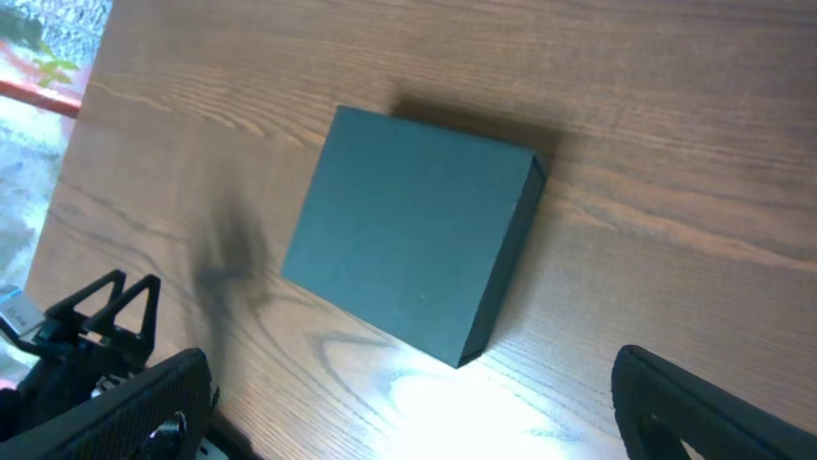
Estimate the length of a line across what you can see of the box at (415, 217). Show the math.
Actual size ~ 17.9 cm
Opposite edges: (377, 325), (446, 130)
Apparent size = sqrt((446 - 377)**2 + (325 - 130)**2) = 207 px
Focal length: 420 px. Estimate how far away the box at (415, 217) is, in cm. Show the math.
Distance = focal length * actual size / apparent size = 420 * 17.9 / 207 = 36.3 cm
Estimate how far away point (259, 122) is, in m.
0.575
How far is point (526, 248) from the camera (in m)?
0.395
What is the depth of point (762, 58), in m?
0.331
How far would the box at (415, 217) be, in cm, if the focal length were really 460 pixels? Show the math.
Distance = focal length * actual size / apparent size = 460 * 17.9 / 207 = 39.8 cm
